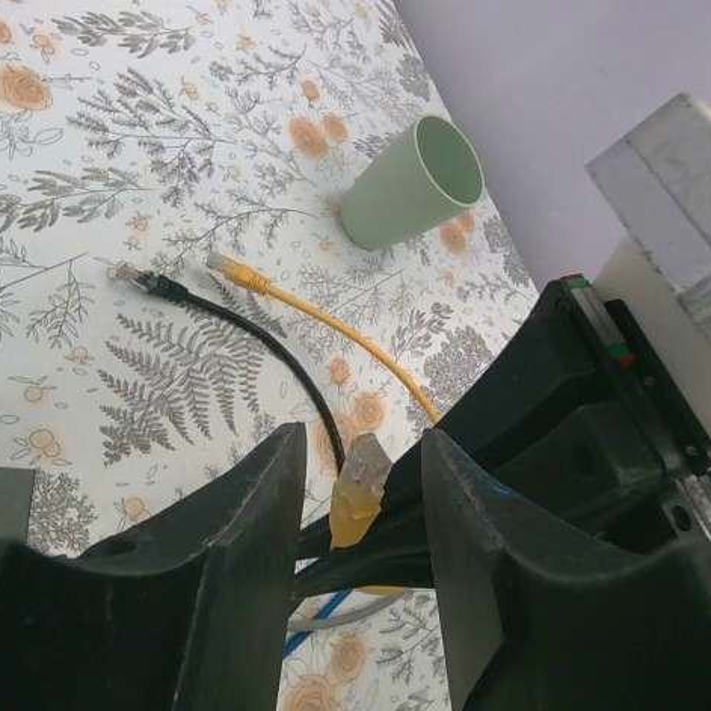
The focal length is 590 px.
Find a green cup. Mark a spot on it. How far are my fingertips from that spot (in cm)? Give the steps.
Where the fingertips would meet: at (361, 439), depth ≈ 14.9 cm
Green cup: at (424, 180), depth ≈ 42.3 cm
Ahead = object depth − fingertip depth = 42.3 − 14.9 = 27.4 cm
Right of the fingertips ≈ 4.3 cm
Down from the fingertips ≈ -15.2 cm
Straight-line distance = √(ahead² + right² + down²) = √(27.4² + 4.3² + (-15.2)²) = 31.6 cm
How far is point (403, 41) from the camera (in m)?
0.664
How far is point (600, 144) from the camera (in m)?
0.638
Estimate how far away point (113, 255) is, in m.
0.359
